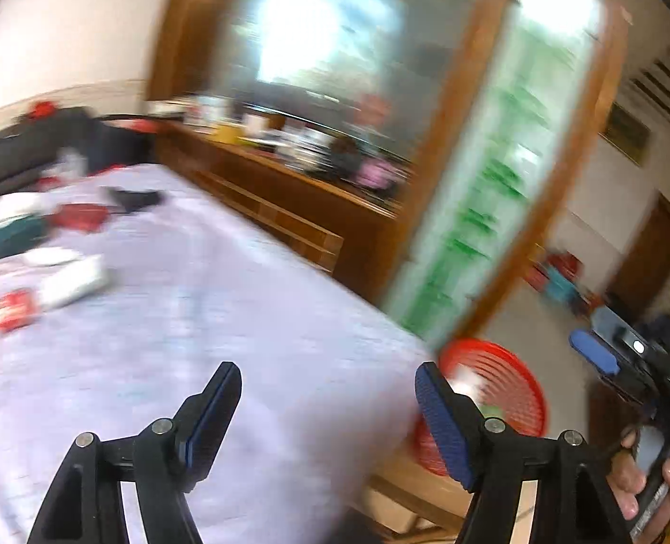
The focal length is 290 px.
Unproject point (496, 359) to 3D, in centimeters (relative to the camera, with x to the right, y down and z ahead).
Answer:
(28.6, 15.0, 44.2)

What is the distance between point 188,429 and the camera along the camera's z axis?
0.217 ft

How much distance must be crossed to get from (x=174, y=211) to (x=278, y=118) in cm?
52.3

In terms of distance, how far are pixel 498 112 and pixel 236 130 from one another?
703mm

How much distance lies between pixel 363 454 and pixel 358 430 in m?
0.030

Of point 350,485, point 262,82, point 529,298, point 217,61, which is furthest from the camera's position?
point 529,298

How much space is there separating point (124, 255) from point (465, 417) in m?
0.520

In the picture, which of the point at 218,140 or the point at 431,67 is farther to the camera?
the point at 218,140

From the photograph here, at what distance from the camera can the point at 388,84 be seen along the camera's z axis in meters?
0.642

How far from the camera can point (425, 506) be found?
454 millimetres

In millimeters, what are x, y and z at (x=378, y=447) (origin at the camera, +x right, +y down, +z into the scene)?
(50, 195, 283)

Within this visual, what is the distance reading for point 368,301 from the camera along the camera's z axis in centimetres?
74.7

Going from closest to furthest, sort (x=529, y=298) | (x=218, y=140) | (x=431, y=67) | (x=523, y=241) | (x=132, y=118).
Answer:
1. (x=523, y=241)
2. (x=431, y=67)
3. (x=218, y=140)
4. (x=132, y=118)
5. (x=529, y=298)

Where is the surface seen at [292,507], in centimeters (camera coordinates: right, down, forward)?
(-3.8, 21.5, 20.3)

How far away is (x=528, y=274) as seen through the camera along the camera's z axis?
302.3cm

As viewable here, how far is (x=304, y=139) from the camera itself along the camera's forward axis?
2.444 feet

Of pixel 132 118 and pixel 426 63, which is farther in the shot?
pixel 132 118

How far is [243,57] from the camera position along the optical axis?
0.851m

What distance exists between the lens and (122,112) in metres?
1.198

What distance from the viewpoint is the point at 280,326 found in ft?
1.285

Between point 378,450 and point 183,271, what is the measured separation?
1.237ft

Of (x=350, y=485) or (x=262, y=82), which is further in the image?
(x=262, y=82)

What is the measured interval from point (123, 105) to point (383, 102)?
1.559m
